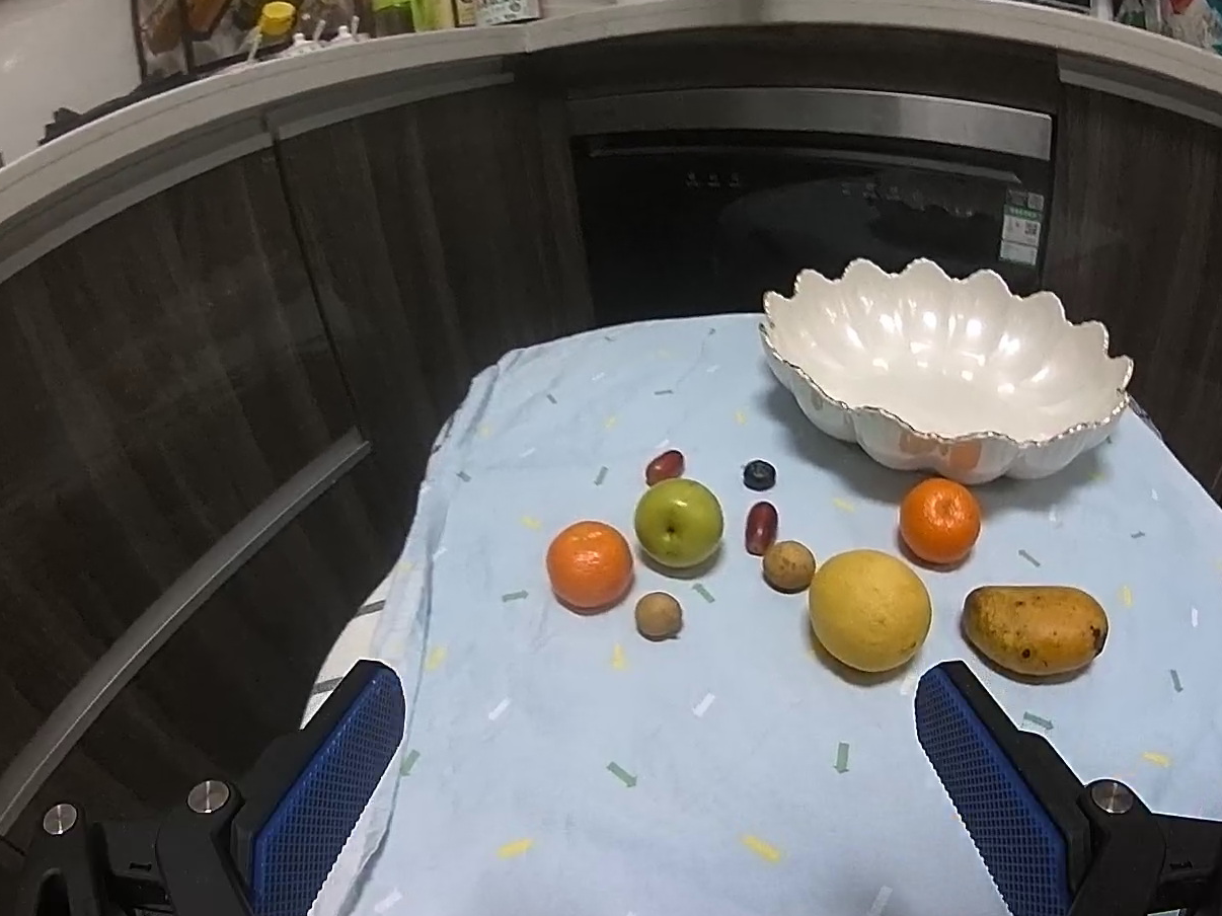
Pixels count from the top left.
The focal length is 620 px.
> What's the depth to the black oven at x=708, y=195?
27.3 in from the camera.
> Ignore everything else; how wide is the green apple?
I'd put it at 1.8 in.
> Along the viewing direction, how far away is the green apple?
The green apple sits about 12.6 in away.
